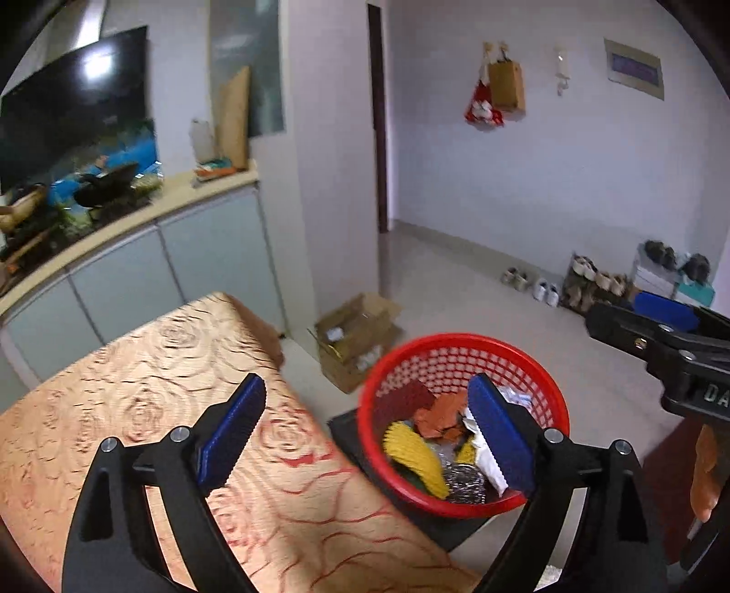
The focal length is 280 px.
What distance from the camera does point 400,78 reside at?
5.317 ft

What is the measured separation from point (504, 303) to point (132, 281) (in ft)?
5.747

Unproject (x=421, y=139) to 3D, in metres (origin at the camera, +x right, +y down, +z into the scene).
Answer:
(0.424, -1.224, 1.817)

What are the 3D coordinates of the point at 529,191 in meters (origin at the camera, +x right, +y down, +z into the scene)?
(1.036, -0.704, 1.448)

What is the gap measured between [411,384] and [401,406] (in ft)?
0.100

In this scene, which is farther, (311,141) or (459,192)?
(459,192)

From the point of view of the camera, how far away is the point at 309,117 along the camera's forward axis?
2.138 feet

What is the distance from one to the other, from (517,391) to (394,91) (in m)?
2.266

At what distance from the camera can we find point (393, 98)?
5.805ft

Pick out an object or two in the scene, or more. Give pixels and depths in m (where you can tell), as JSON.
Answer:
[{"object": "yellow foam net", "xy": [415, 459]}, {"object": "red mesh basket", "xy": [461, 348]}, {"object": "gold rose-pattern cloth", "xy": [136, 401], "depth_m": 0.224}, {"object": "open cardboard box", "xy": [355, 333], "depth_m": 0.994}]

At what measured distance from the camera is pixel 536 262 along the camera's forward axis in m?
1.633

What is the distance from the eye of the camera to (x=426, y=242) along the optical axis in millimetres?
2167

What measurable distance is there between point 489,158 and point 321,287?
1431 millimetres

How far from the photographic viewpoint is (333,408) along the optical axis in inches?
39.25

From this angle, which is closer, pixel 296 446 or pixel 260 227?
pixel 296 446

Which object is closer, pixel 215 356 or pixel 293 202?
pixel 215 356

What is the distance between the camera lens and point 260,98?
693 mm

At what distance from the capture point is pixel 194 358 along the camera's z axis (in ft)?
0.936
